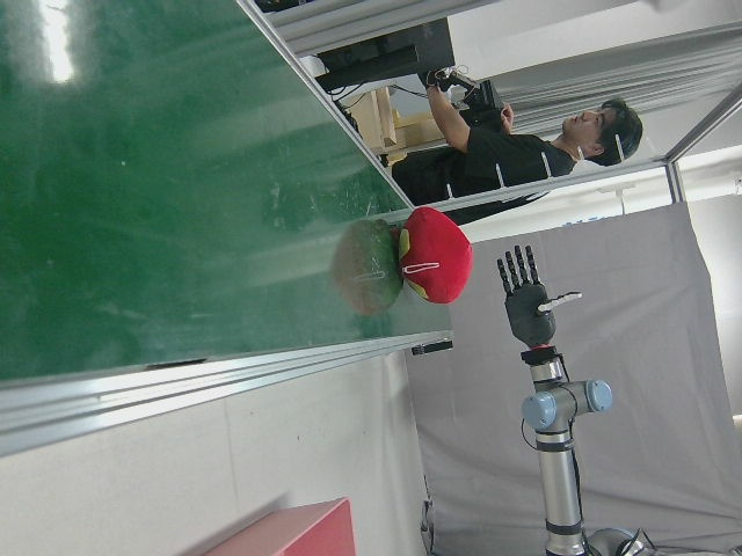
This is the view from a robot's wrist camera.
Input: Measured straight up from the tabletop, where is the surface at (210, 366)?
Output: Approximately 0.0 cm
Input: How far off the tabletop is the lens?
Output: Approximately 13.6 cm
